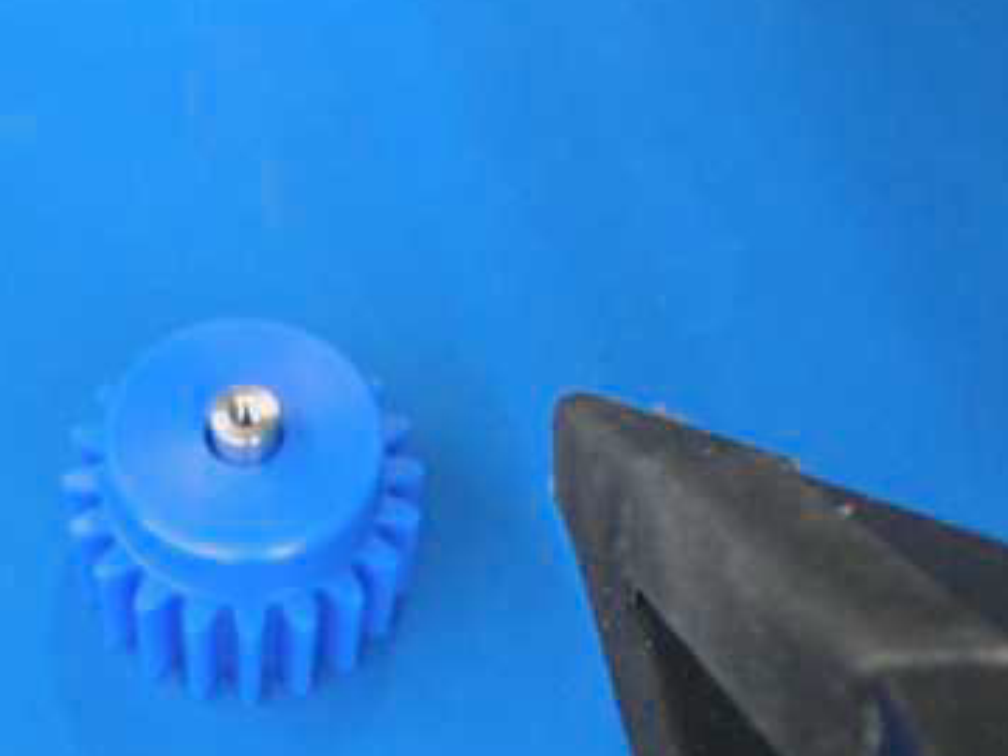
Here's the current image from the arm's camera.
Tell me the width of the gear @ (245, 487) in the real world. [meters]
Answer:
Around 0.07 meters
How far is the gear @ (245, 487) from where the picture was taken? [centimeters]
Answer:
Around 31 centimeters
